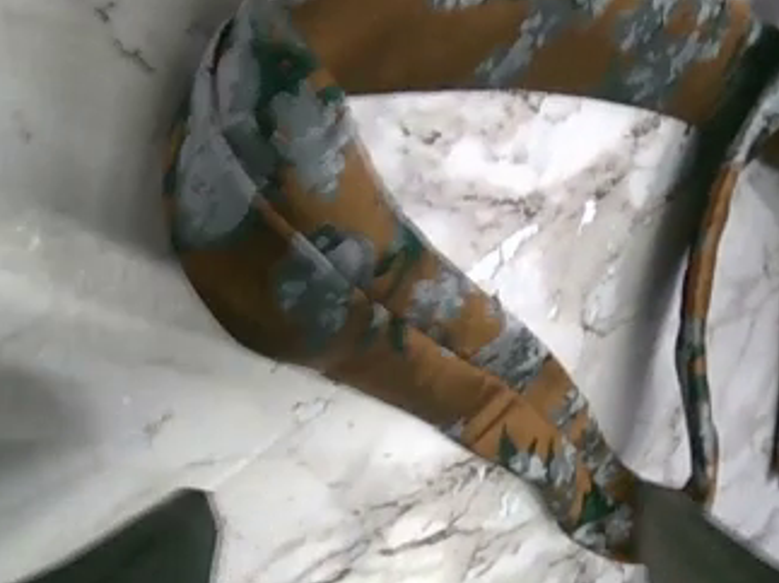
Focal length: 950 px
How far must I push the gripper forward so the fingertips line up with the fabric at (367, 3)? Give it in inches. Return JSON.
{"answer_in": 2.1}
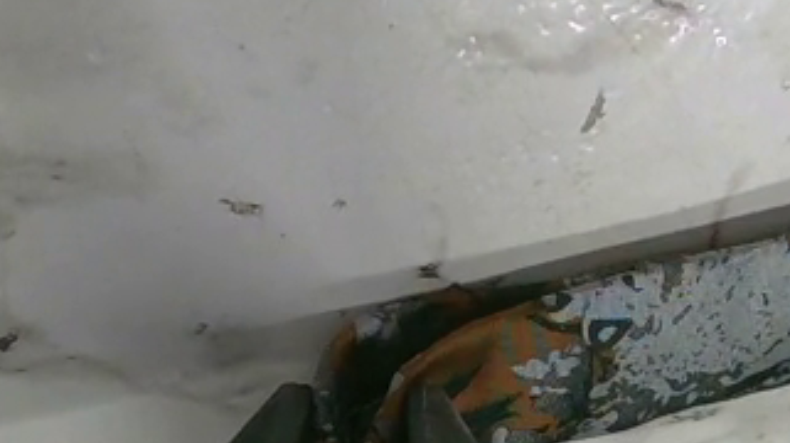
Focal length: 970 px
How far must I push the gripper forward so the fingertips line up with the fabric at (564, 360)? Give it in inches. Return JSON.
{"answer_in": 0.5}
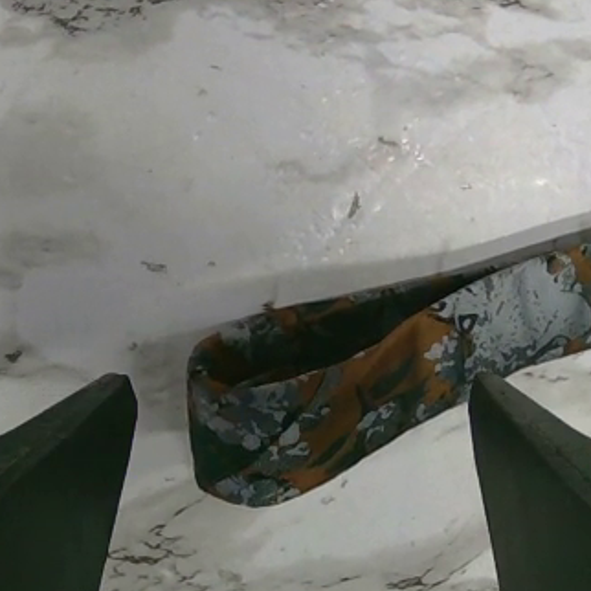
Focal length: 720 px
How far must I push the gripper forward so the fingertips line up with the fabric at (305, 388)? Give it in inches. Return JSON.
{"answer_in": 0.4}
